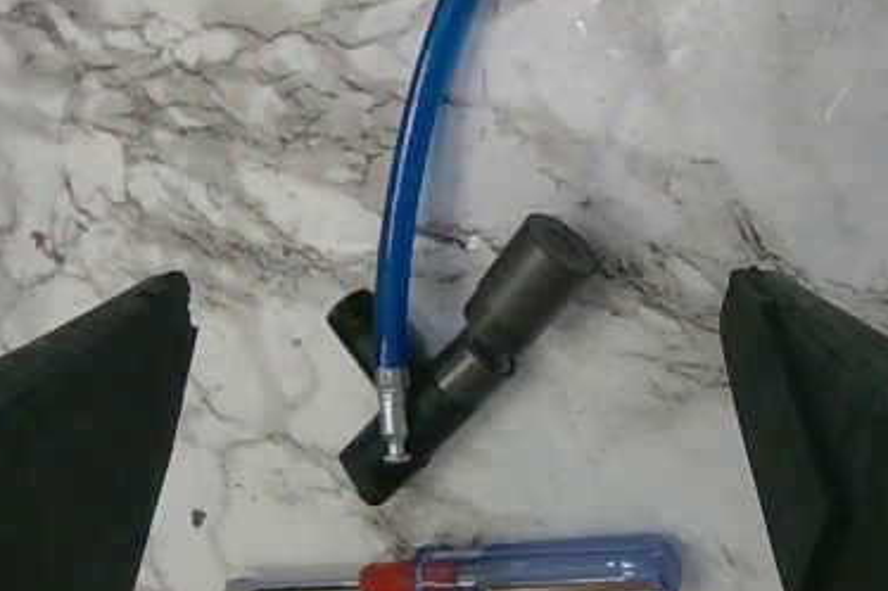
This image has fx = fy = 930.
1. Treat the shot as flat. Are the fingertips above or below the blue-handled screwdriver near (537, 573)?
Above.
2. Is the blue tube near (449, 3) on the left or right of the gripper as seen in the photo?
Left.
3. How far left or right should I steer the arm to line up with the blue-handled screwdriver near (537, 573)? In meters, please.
Right 0.019 m.
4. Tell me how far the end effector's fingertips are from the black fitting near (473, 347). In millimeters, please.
171 mm.
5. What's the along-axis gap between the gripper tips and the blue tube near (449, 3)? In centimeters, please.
17.2 cm.
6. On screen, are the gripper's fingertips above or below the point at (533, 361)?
Above.
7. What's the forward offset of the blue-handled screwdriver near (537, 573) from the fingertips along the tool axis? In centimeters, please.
1.7 cm.
